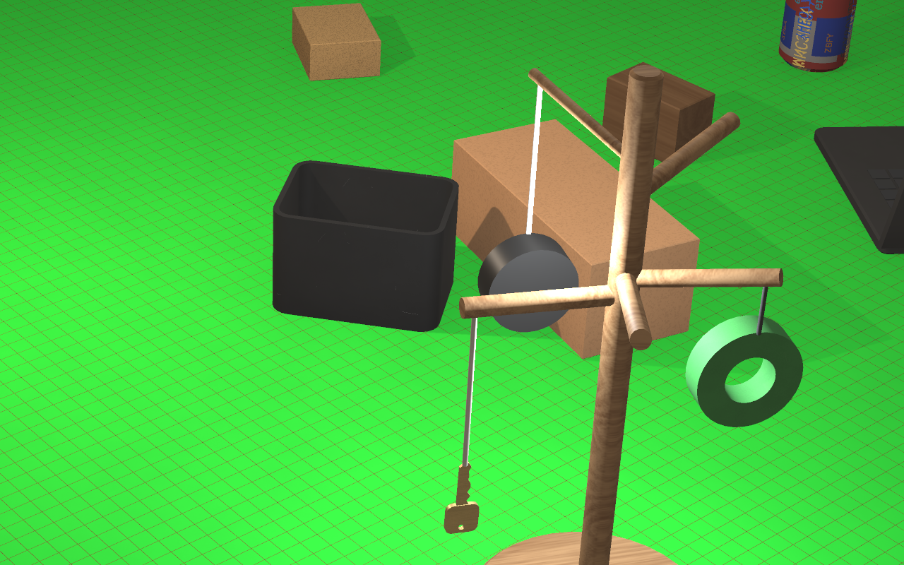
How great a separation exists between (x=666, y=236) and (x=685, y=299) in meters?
0.058

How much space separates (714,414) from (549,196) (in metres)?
0.462

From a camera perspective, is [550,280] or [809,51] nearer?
[550,280]

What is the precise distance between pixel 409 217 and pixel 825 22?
1.860ft

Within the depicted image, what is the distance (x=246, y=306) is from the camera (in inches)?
66.94

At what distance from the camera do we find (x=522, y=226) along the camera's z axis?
5.576ft

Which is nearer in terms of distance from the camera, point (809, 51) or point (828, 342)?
point (828, 342)

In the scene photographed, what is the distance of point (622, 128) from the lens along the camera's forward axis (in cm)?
196.2

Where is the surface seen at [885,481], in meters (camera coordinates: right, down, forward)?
(0.312, 0.143, 1.543)

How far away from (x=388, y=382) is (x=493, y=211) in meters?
0.197

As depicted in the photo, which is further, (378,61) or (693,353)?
(378,61)

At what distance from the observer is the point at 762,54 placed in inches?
84.67

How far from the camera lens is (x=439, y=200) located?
5.650ft

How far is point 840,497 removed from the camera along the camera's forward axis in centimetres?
152.3

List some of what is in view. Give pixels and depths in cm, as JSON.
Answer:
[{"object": "bin", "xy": [364, 255], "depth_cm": 165.3}, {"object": "key", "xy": [462, 507], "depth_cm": 131.3}]

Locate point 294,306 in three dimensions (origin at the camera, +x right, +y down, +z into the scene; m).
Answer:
(-0.124, 0.019, 1.688)

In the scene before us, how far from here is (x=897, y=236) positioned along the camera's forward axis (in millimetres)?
1804

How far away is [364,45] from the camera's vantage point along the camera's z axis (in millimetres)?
2042
